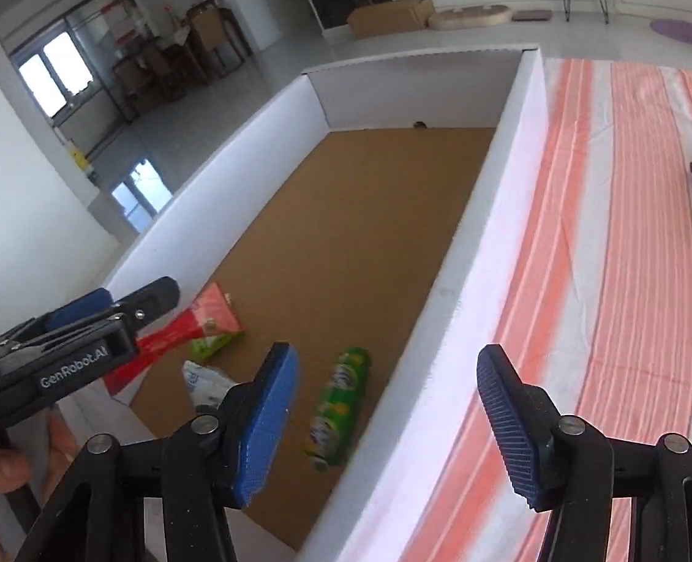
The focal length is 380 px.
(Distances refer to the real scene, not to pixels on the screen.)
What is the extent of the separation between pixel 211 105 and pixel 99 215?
4.495 ft

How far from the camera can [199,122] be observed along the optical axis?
2781 mm

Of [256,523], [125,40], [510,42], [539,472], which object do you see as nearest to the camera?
[539,472]

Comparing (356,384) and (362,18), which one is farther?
(362,18)

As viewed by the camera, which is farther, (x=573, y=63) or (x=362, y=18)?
(x=362, y=18)

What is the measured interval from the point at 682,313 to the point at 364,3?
3389 millimetres

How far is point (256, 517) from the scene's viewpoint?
8.78 inches

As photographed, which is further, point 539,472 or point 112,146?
point 112,146

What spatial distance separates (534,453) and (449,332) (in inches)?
3.59

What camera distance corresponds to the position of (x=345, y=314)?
0.30 metres

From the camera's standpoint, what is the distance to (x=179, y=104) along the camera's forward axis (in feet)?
11.78

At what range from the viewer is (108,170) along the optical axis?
3145 mm

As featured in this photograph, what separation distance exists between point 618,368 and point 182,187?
16.25 inches

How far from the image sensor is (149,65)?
3570 millimetres

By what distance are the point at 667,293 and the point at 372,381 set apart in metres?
0.23

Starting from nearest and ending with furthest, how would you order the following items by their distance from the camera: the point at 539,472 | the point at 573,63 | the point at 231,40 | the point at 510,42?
the point at 539,472
the point at 573,63
the point at 510,42
the point at 231,40

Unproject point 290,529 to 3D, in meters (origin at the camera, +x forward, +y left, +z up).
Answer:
(0.210, 0.041, -0.165)

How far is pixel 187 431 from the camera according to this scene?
0.256 feet

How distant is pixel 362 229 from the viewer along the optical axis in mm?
354

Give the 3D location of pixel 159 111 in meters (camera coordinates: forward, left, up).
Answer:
(3.865, 2.327, 1.989)

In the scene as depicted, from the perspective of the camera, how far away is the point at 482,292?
19.8 cm

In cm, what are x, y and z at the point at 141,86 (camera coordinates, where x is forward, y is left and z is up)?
(391.2, 273.6, 244.0)

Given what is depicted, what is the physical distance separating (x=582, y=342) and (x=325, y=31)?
359.4 centimetres
